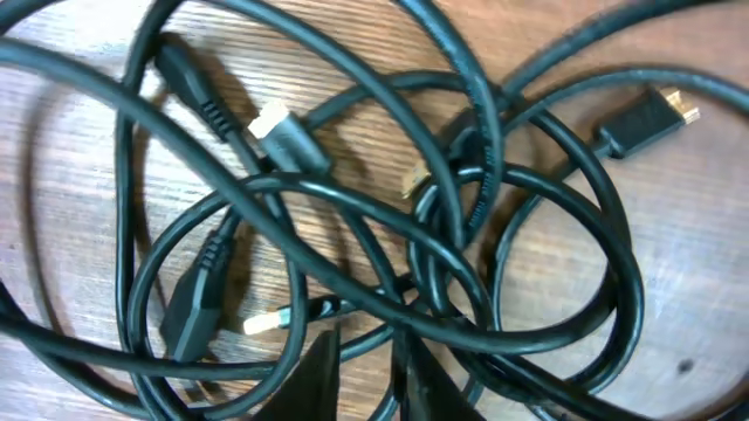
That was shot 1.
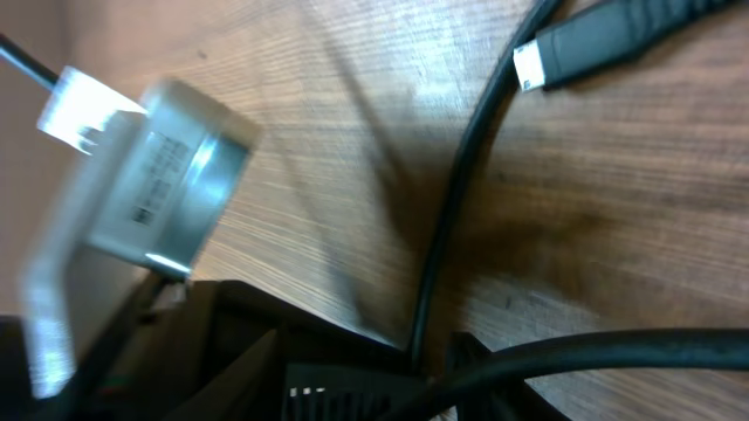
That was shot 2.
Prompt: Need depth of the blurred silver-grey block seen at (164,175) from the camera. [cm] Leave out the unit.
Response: 8.7

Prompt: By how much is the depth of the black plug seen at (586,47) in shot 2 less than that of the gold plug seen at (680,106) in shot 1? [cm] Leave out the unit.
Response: 3.6

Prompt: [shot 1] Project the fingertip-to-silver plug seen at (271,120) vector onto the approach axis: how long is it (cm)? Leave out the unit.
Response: 4.7

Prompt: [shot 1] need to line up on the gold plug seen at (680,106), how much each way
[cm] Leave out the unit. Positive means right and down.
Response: (10.3, -5.0)

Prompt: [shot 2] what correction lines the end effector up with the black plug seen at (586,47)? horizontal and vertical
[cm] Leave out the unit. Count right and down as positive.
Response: (5.2, -6.9)

